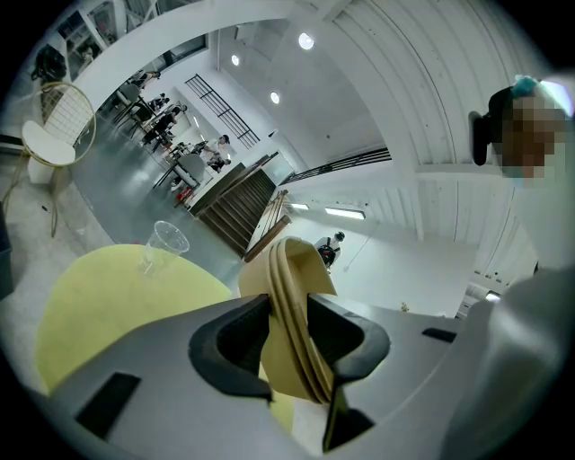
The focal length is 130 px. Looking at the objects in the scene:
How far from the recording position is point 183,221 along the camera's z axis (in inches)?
67.62

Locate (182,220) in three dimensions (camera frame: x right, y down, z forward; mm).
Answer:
(-1533, -147, 1705)

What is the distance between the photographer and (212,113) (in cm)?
446.9

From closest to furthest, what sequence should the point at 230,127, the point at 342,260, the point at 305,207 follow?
the point at 342,260 → the point at 305,207 → the point at 230,127

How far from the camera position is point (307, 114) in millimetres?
4750

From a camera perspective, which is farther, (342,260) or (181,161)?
(342,260)

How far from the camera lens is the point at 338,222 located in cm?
363.6

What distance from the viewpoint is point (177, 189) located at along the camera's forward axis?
6.599ft

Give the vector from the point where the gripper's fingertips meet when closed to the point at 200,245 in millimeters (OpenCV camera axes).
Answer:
(-1203, 156, 1576)

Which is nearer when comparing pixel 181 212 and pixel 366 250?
pixel 181 212

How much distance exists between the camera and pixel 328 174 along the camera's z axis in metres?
2.98

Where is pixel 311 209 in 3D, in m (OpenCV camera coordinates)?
(0.866, -0.759, 4.869)

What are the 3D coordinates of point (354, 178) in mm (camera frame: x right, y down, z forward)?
(1175, -920, 2162)

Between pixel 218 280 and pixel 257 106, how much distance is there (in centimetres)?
809.2

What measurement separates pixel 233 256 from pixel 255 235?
985mm

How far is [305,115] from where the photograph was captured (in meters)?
4.86

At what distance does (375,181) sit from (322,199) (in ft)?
6.67

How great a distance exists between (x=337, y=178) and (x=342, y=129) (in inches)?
140.92

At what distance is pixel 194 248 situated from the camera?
1500mm

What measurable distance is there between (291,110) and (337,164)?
4007 millimetres

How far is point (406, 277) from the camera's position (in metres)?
1.58

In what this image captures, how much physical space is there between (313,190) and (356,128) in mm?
3225

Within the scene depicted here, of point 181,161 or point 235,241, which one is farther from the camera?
point 235,241

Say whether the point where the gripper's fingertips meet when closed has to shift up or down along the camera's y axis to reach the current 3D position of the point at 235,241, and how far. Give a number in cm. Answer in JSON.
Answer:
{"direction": "down", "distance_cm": 17.0}

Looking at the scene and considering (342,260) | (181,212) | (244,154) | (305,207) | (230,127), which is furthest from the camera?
(230,127)

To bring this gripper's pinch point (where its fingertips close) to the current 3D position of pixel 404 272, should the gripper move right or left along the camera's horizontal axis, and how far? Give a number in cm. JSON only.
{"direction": "right", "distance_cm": 178.2}

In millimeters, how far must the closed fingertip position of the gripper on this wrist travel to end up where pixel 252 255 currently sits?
2675
